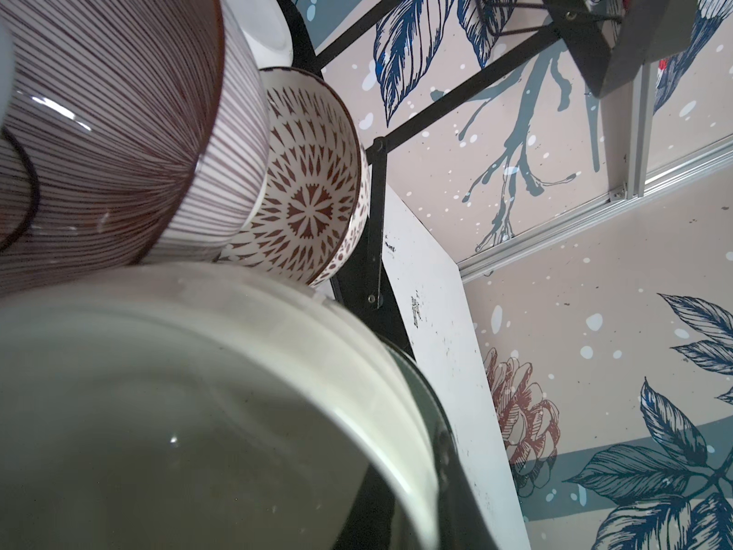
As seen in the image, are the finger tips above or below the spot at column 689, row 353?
Below

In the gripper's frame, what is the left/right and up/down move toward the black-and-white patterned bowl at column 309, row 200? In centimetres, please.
Left: 6.3 centimeters and up: 3.7 centimeters

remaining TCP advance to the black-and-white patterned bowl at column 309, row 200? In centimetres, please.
13.3 centimeters

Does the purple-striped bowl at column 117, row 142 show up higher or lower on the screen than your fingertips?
Higher

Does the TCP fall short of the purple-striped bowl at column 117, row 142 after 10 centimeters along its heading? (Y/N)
N

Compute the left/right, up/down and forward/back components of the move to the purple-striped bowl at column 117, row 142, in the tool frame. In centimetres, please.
Left: 11.3 centimeters, up: 7.5 centimeters and forward: 6.8 centimeters

